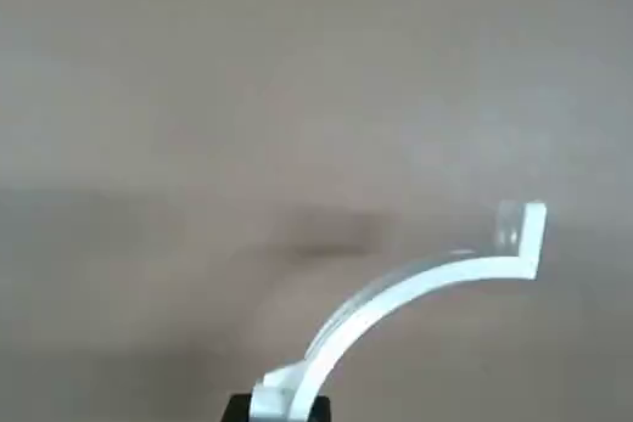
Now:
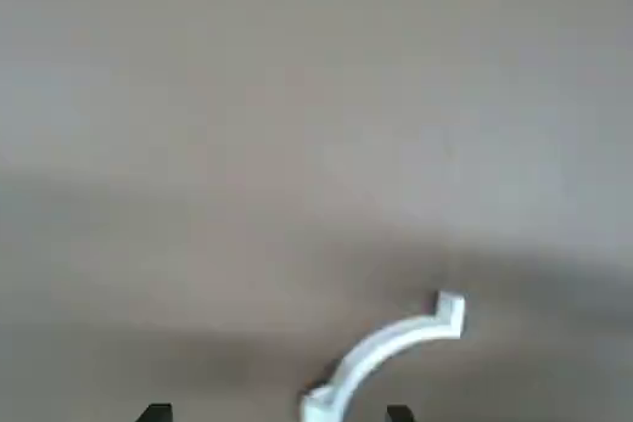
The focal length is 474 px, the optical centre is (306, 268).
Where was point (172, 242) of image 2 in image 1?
[74, 156]
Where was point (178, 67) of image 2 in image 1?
out of view
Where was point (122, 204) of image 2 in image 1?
[1, 110]
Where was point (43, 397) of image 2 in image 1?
out of view
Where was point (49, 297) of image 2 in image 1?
out of view
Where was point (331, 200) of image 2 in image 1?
[277, 85]
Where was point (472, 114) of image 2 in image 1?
out of view
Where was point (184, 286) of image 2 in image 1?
[97, 213]
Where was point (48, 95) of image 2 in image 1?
out of view
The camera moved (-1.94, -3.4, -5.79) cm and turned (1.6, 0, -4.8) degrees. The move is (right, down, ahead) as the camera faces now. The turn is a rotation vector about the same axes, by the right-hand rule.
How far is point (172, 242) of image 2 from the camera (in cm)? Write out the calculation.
In image 1: (74, 156)
Lens distortion: small
Corrected for the turn = (74, 156) rotated by (-1.6, 0, 4.8) degrees = (85, 151)
Parallax in y = 151 − 242 = -91 px
Pixels from centre = 151 − 268 = -117 px
Depth = (focal length × move down − pixels from centre × move ahead) / parallax = (474 × (-3.4) − (-117) × (-5.79)) / (-91) = (-1611.6 − 677.43) / (-91) = -2289.03 / (-91) = 25.2 cm
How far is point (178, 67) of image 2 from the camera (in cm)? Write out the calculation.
In image 1: out of view, so can't triangulate
Estimated depth ≈ 23.7 cm
